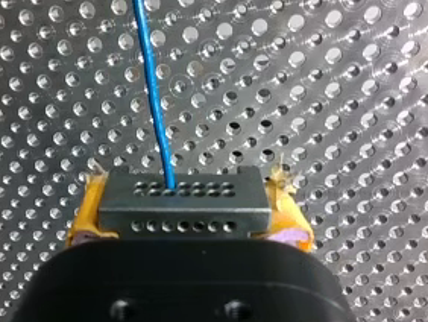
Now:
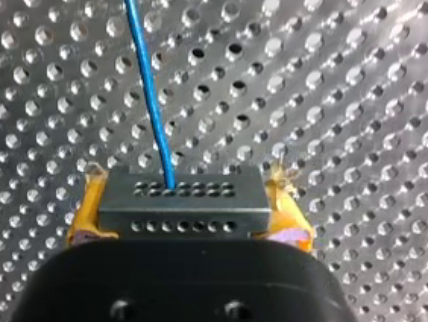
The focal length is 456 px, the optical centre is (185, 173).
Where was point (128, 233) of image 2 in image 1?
on the gripper
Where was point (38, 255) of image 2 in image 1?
hidden
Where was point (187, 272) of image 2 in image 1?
on the gripper
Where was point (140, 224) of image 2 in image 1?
on the gripper
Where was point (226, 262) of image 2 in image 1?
on the gripper
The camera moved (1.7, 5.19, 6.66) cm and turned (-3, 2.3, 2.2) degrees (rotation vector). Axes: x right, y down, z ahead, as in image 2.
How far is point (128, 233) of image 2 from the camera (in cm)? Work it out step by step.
In image 1: it moves with the camera, so can't triangulate
Depth ~ 11.3 cm
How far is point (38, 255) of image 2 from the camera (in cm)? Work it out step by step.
In image 1: hidden, so can't triangulate
Depth ~ 32.7 cm
